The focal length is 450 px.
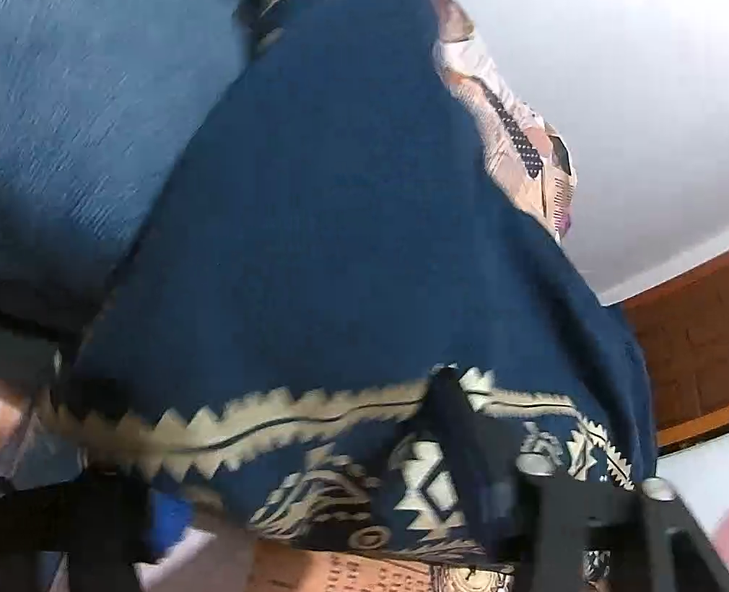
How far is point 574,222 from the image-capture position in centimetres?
178.4

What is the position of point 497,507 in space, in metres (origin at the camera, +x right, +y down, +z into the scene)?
(0.025, 0.039, 0.072)

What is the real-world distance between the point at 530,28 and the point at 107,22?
55.86 inches

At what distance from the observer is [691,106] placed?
47.35 inches

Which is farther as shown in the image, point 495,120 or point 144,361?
point 495,120

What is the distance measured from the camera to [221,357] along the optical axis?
7.8 cm

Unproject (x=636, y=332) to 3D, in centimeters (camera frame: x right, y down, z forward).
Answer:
(136.5, 20.1, 191.1)

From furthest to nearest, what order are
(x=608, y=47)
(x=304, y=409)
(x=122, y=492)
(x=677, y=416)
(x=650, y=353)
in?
(x=650, y=353)
(x=677, y=416)
(x=608, y=47)
(x=304, y=409)
(x=122, y=492)

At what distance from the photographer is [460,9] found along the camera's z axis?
554mm

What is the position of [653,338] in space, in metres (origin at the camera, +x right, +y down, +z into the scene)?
(1.416, 0.227, 1.821)

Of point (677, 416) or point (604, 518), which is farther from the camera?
point (677, 416)

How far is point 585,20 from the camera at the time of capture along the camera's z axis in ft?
3.468

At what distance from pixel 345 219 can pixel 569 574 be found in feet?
0.263

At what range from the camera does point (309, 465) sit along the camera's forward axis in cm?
9.7

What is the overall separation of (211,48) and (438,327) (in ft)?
0.317

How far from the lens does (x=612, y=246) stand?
6.145ft

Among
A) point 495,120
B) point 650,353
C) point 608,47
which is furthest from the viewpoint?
point 650,353

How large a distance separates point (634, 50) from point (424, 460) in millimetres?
1571

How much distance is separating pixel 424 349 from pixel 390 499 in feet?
0.135

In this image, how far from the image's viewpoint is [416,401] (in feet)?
0.344

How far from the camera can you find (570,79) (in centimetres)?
124.1

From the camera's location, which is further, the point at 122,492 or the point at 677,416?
the point at 677,416

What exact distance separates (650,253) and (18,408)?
2352mm
